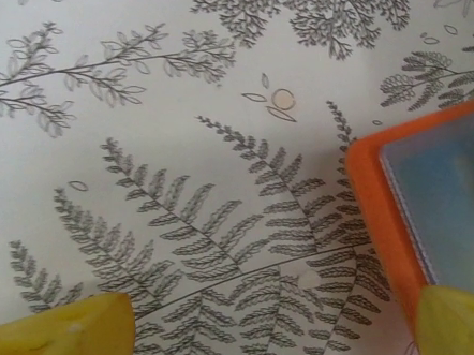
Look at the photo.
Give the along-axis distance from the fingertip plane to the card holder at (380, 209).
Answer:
~2.7 cm
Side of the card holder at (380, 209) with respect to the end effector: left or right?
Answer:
right
